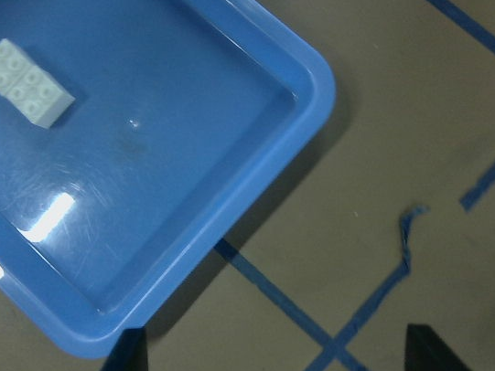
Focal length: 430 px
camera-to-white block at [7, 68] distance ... 0.317 m
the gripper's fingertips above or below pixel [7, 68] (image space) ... below
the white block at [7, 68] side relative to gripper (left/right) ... left
